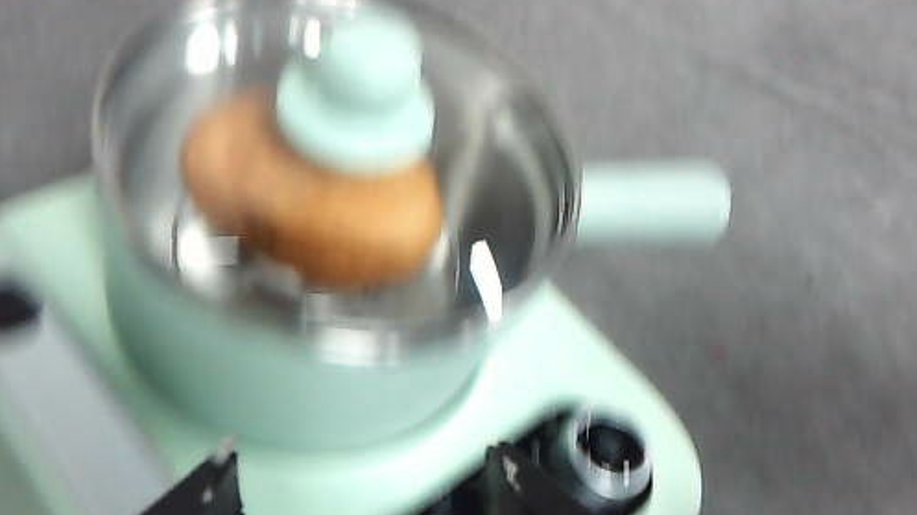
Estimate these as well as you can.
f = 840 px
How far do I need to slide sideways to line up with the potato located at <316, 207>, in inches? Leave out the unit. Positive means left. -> 0.6
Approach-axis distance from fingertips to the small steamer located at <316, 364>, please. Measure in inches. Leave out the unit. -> 3.9
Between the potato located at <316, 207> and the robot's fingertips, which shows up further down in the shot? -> the robot's fingertips
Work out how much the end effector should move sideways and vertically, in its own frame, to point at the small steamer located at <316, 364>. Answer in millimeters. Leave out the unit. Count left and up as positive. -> [14, -36]
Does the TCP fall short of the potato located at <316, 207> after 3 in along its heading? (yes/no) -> yes
